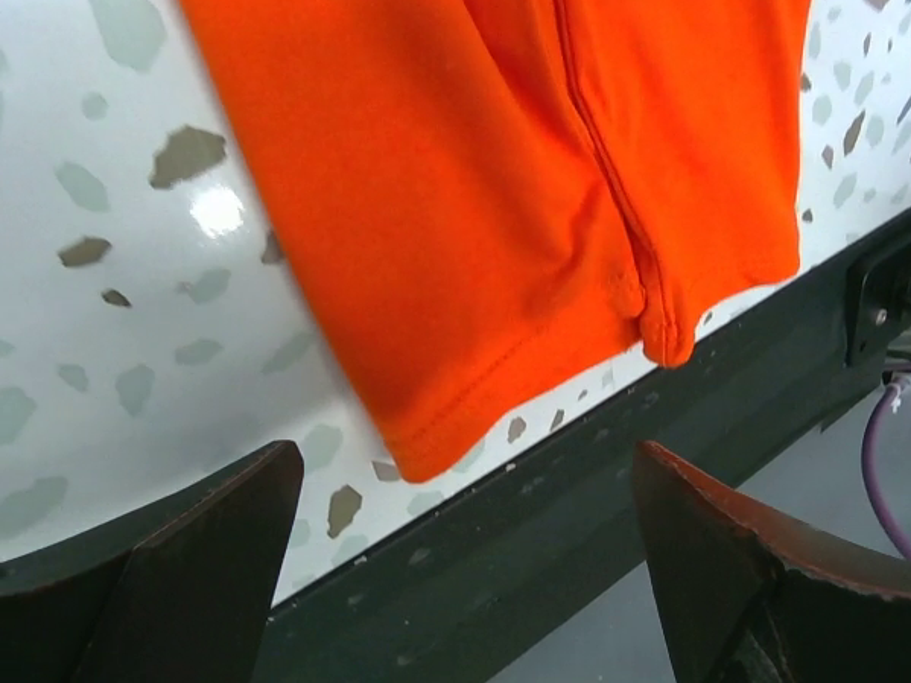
**Question:** How far the fingers are from the hem seen at 519,382?
**Answer:** Measured from the fingertips, the hem seen at 519,382 is 6.5 cm away.

